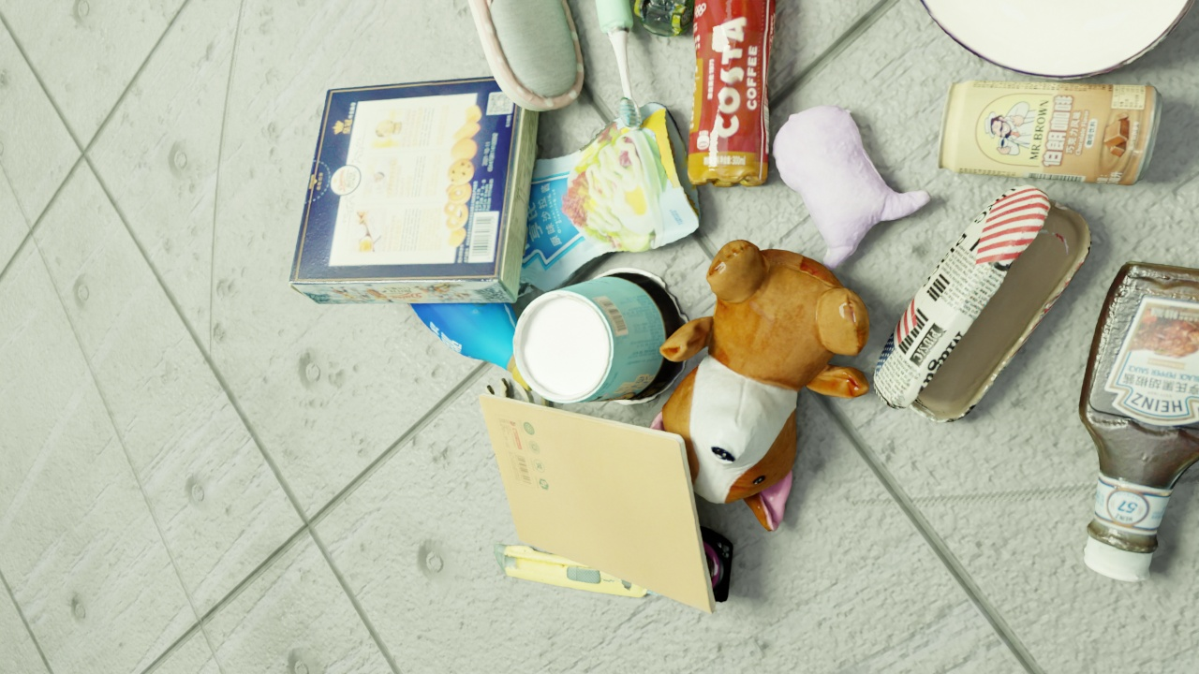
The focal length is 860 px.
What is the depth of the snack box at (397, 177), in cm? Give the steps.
Opposite edges: (306, 192), (530, 192)
True size ≈ 18.1 cm
Apparent size = 530 - 306 = 224 px
Distance from the camera = focal length · true size / apparent size = 860 · 18.1 / 224 = 69.5 cm
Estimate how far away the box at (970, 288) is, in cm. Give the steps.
Opposite edges: (1058, 203), (901, 408)
True size ≈ 16.5 cm
Apparent size = √((1058 - 901)² + (408 - 203)²) = 258 px
Distance from the camera = focal length · true size / apparent size = 860 · 16.5 / 258 = 55.0 cm
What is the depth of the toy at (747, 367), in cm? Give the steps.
Opposite edges: (826, 267), (695, 493)
True size ≈ 18.3 cm
Apparent size = √((826 - 695)² + (493 - 267)²) = 261 px
Distance from the camera = focal length · true size / apparent size = 860 · 18.3 / 261 = 60.3 cm
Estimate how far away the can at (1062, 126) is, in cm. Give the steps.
Opposite edges: (942, 127), (1155, 136)
True size ≈ 13.3 cm
Apparent size = √((1155 - 942)² + (136 - 127)²) = 213 px
Distance from the camera = focal length · true size / apparent size = 860 · 13.3 / 213 = 53.7 cm
